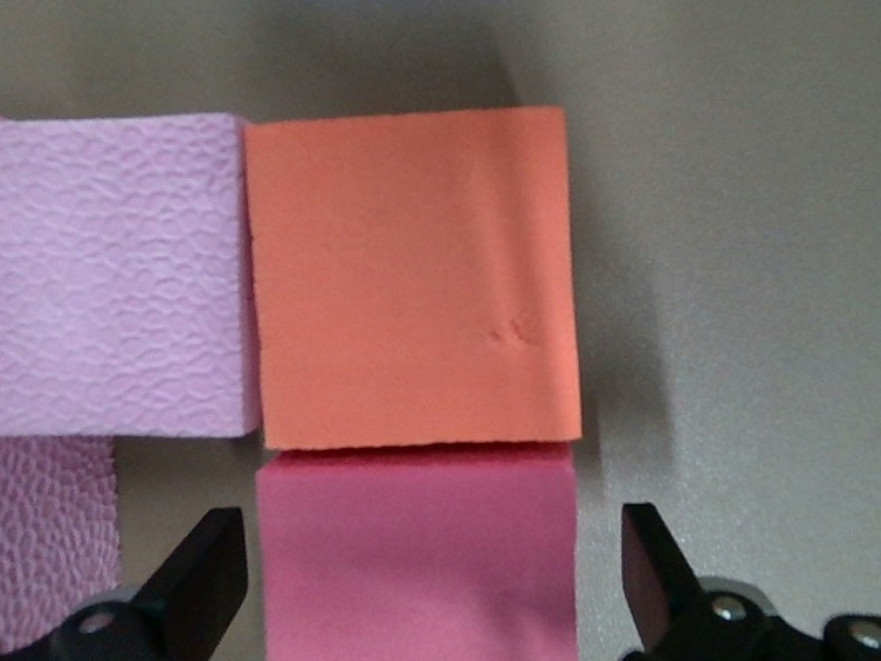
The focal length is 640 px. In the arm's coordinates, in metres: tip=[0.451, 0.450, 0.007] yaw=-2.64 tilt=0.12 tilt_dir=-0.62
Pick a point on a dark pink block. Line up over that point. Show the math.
Dark pink block: pixel (415, 559)
Going straight down, the gripper lands at: (434, 513)
Gap right in the picture ≈ 0.002 m
Gap up in the picture ≈ 0.007 m (as if seen from straight overhead; perspective puts the point's pixel below the landing spot)
Picture right, in the arm's axes = (cos(yaw), sin(yaw)) = (cos(-2.64), sin(-2.64)) = (-0.877, -0.481)
Picture up, in the arm's axes = (-sin(yaw), cos(yaw)) = (0.481, -0.877)
Move = gap right × picture right + gap up × picture up = 0.002 × (-0.877, -0.481) + 0.007 × (0.481, -0.877) = (0.002, -0.007) m
New position = tip + move = (0.451, 0.450) + (0.002, -0.007) = (0.453, 0.443) m
Length of the move = √(0.002² + (-0.007)²) = 0.007 m
Lined up already (within 0.02 m)? 0.007 < 0.02, so yes
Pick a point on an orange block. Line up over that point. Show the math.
Orange block: pixel (410, 280)
Going straight down, the gripper lands at: (434, 513)
Gap right in the picture ≈ 0.002 m
Gap up in the picture ≈ 0.059 m
Picture right, in the arm's axes = (cos(yaw), sin(yaw)) = (cos(-2.64), sin(-2.64)) = (-0.877, -0.481)
Picture up, in the arm's axes = (-sin(yaw), cos(yaw)) = (0.481, -0.877)
Move = gap right × picture right + gap up × picture up = 0.002 × (-0.877, -0.481) + 0.059 × (0.481, -0.877) = (0.027, -0.053) m
New position = tip + move = (0.451, 0.450) + (0.027, -0.053) = (0.478, 0.397) m
Length of the move = √(0.027² + (-0.053)²) = 0.059 m
Lined up already (within 0.02 m)? 0.059 ≥ 0.02, so no
